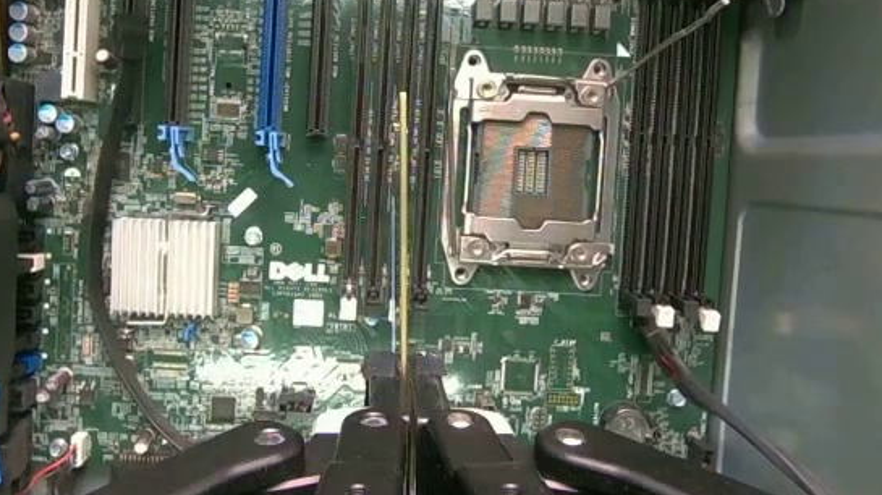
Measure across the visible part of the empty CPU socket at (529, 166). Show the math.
Physical span ≈ 8.4 cm
Edge pixels: (525, 266), (534, 75)
Span in the image = sqrt((534 - 525)^2 + (266 - 75)^2) = 191 px
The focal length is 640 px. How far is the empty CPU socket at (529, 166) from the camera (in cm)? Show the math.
Distance = focal length * physical span / span in the image = 640 * 8.4 / 191 = 28.1 cm
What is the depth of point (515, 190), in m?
0.281
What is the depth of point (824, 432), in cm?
22.8
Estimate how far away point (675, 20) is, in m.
0.281
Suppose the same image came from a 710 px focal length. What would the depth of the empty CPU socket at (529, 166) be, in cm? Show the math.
Distance = focal length * physical span / span in the image = 710 * 8.4 / 191 = 31.2 cm
